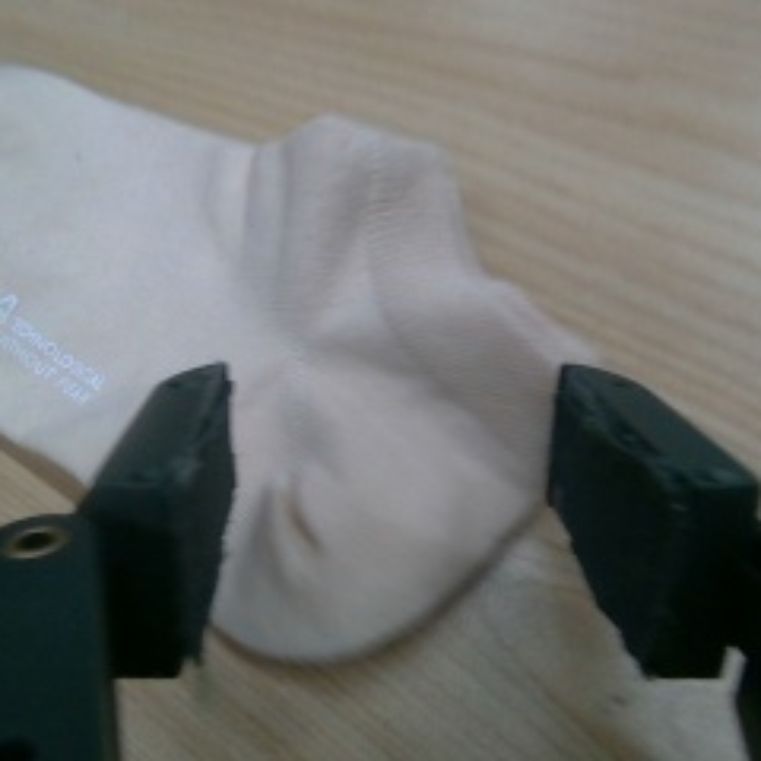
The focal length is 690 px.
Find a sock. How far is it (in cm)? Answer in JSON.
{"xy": [109, 245], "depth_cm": 15.2}
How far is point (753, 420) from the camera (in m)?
0.117
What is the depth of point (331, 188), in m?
0.136
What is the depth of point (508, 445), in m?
0.100
